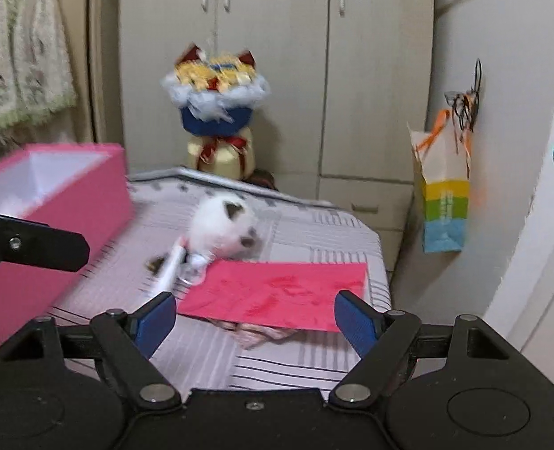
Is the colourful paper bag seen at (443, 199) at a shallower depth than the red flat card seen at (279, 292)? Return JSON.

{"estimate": false}

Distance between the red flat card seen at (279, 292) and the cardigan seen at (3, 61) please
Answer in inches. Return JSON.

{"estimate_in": 46}

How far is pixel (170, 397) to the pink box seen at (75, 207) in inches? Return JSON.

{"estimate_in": 13}

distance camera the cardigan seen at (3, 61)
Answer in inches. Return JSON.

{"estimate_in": 28}

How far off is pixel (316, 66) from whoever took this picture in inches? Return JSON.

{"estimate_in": 38}

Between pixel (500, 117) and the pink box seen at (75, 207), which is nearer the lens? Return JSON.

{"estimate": "pink box seen at (75, 207)"}

